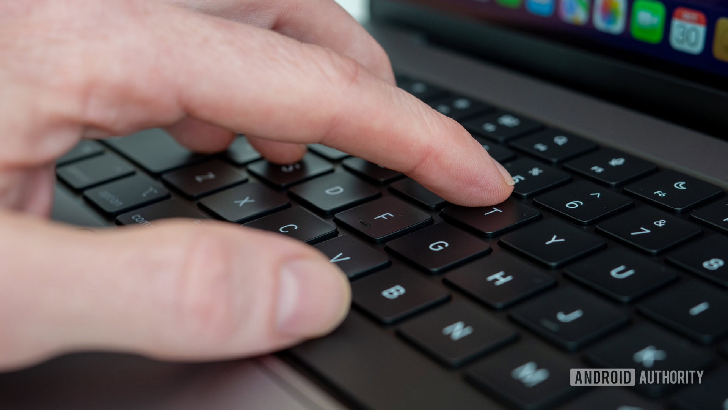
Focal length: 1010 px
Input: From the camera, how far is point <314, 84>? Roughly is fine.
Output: 21 centimetres
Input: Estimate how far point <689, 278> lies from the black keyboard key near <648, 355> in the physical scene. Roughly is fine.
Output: 3 centimetres
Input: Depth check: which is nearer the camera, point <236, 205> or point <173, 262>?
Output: point <173, 262>
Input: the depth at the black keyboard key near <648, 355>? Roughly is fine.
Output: 17 centimetres
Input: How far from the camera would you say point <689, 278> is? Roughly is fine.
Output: 19 centimetres
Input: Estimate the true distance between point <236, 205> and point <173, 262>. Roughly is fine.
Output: 7 centimetres
